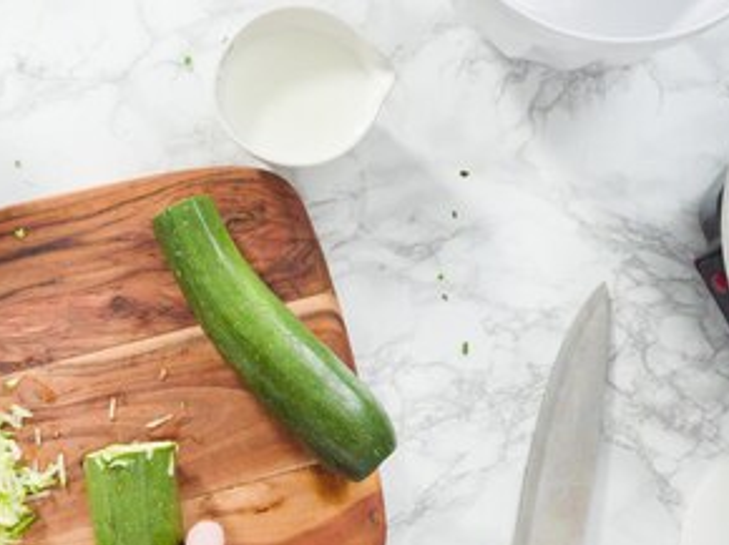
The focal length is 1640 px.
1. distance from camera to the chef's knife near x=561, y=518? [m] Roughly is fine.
1.08 meters.
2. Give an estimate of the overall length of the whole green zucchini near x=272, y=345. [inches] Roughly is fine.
8 inches.
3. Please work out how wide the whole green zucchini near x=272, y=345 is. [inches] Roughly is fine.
2 inches.
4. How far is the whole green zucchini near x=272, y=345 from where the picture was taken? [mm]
1013 millimeters.
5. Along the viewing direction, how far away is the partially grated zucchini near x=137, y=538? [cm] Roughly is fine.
102 centimeters.
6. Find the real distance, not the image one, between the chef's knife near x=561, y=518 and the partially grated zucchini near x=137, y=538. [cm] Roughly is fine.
28 centimeters.
